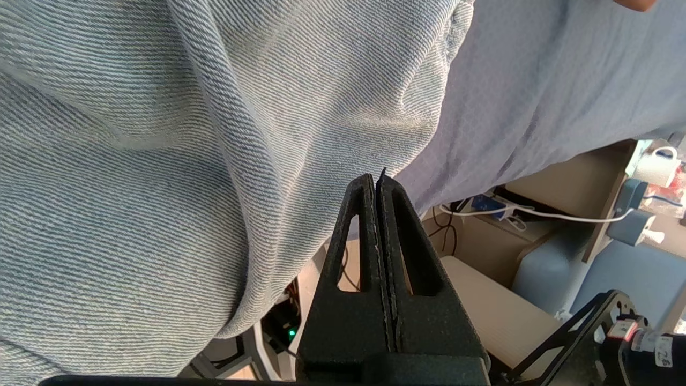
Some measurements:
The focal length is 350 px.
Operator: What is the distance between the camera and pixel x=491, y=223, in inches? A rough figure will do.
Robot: 50
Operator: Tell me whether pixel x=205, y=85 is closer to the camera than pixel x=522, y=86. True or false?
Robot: True.
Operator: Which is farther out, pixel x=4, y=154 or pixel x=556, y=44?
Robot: pixel x=556, y=44
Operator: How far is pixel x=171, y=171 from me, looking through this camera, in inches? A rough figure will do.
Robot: 4
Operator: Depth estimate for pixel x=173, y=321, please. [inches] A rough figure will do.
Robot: 4
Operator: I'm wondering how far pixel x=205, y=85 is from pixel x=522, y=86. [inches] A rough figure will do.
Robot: 10
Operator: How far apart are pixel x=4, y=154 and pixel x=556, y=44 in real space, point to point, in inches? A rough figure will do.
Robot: 12
